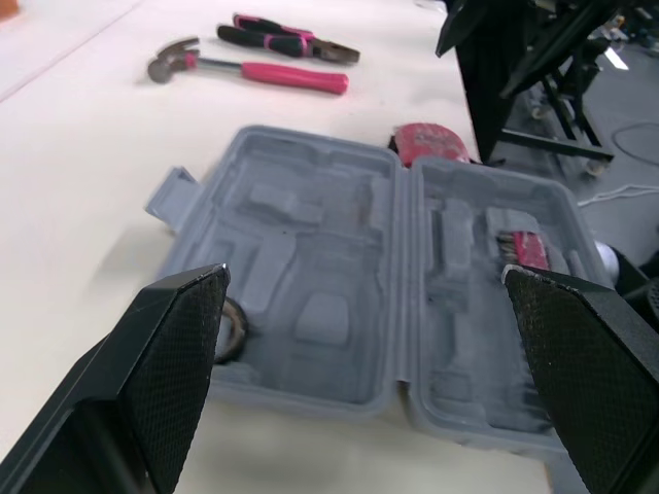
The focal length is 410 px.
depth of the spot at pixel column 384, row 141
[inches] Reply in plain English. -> The depth of the spot at pixel column 384, row 141 is 13.5 inches.
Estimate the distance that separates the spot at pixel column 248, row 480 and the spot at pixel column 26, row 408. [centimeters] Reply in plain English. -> distance from the spot at pixel column 248, row 480 to the spot at pixel column 26, row 408 is roughly 10.0 centimeters
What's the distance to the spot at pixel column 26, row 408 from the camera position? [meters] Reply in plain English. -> Along the camera's viewing axis, the spot at pixel column 26, row 408 is 0.171 meters out.
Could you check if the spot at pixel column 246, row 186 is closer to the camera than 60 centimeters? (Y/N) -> Y
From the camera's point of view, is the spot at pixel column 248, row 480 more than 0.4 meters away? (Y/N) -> N
